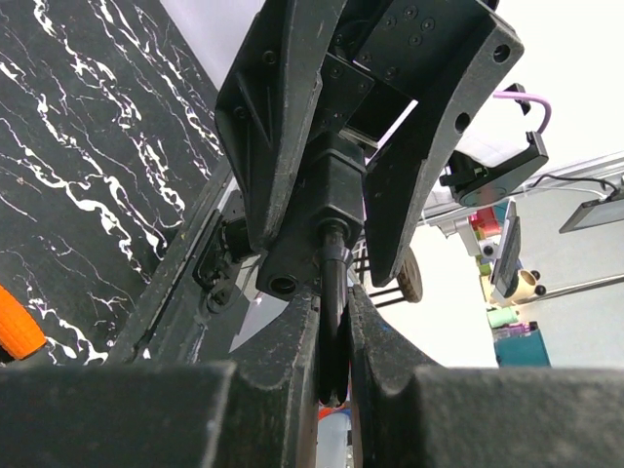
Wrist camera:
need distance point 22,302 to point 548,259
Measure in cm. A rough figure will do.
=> 321 cm
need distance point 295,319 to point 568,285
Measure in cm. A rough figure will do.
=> 322 cm
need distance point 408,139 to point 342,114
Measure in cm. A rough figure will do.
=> 3 cm
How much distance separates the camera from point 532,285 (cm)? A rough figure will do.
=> 277 cm
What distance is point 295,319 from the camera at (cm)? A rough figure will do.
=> 10 cm
